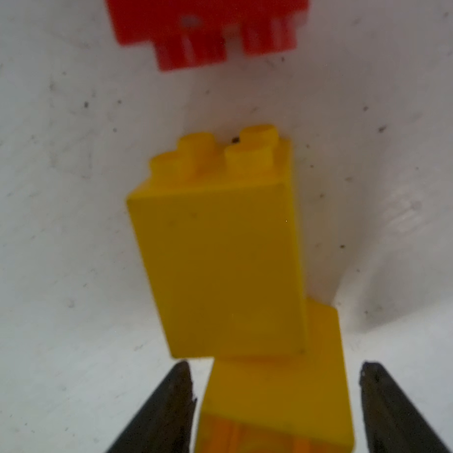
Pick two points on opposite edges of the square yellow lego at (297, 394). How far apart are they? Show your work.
True size ≈ 3.0 cm
Edge pixels: (205, 394), (348, 394)
Size in the image = 348 − 205 = 143 px
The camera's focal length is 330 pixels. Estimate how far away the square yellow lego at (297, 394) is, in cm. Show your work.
Distance = focal length × true size ÷ size in the image = 330 × 3.0 ÷ 143 = 6.9 cm
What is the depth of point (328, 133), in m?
0.086
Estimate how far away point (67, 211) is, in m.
0.100
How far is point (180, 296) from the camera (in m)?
0.070
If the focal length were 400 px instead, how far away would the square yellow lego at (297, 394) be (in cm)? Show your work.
Distance = focal length × true size ÷ size in the image = 400 × 3.0 ÷ 143 = 8.4 cm
